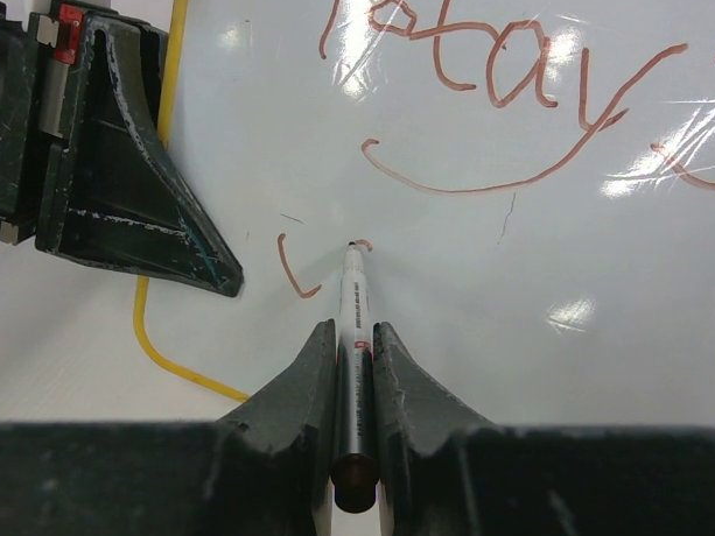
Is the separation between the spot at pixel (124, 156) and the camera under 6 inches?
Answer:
No.
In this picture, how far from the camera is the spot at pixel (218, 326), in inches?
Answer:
10.1 inches.
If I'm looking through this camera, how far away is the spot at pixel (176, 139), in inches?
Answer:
9.0 inches.
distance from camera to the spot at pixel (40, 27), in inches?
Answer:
7.0 inches.
